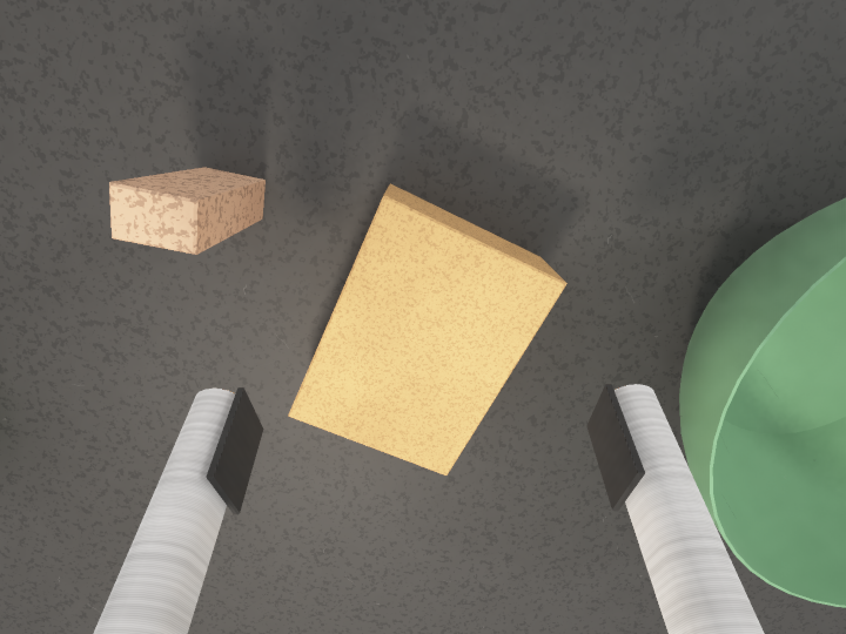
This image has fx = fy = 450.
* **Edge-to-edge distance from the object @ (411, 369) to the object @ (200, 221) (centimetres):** 4 cm
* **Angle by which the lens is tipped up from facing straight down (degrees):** 22°
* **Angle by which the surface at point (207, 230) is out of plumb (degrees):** 0°
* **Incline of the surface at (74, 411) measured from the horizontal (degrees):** 0°
